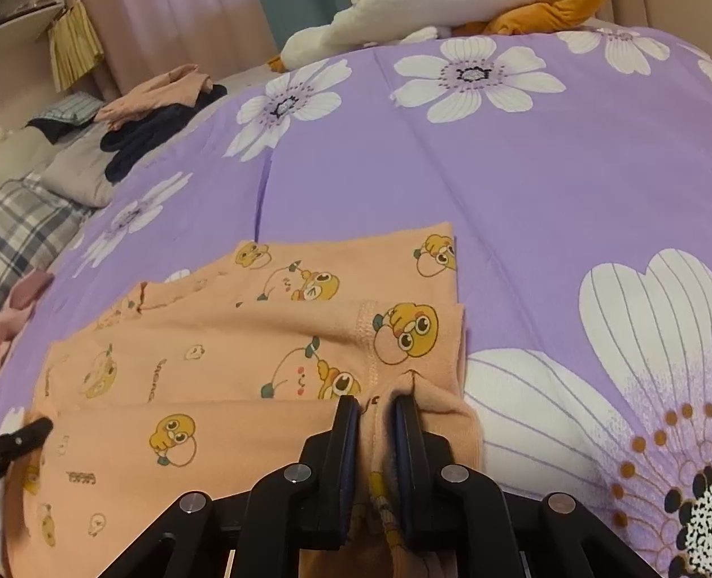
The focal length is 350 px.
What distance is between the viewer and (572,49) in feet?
1.188

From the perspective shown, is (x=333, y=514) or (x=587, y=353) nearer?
(x=333, y=514)

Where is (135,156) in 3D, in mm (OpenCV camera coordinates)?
(-510, -314, 648)

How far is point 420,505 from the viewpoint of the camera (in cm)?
6.4

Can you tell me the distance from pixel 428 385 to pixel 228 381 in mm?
92

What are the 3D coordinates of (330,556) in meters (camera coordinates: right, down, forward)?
(-0.009, 0.075, 0.078)

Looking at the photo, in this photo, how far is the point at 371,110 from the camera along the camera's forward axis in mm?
390

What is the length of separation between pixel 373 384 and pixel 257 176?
1.046ft

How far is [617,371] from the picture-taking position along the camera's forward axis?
99 millimetres

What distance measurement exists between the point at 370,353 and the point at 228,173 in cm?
39.6

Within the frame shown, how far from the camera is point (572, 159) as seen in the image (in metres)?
0.211

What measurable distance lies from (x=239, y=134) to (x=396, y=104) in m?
0.289

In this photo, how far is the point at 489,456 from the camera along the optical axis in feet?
0.314

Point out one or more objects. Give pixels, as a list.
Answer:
- plaid pillow [7,231]

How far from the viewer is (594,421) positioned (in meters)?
0.090

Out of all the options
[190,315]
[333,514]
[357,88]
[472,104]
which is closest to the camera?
[333,514]

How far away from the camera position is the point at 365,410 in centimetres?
10.8

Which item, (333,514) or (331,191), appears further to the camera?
(331,191)
